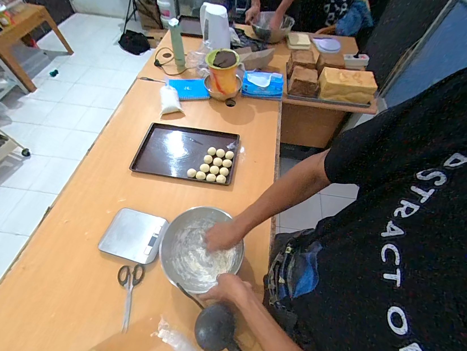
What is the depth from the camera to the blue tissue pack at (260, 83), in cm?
99.7
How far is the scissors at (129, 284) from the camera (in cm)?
57.0
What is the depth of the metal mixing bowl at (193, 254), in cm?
59.8
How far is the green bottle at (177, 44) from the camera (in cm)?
105.4
